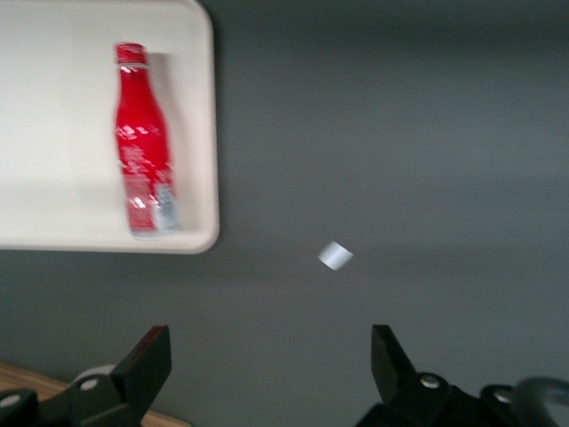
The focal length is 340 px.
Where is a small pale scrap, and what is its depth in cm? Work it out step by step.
Location: (335, 254)
Opposite edges: (326, 246), (344, 264)
Apparent size = √((344 - 326)² + (264 - 246)²) = 25 px
Real size ≈ 3.1 cm
Distance = focal length · real size / apparent size = 340 · 3.1 / 25 = 42.2 cm
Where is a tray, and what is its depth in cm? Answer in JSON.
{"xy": [53, 214], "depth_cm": 39.4}
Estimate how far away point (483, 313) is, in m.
0.42
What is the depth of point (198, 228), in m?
0.40
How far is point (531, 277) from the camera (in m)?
0.41
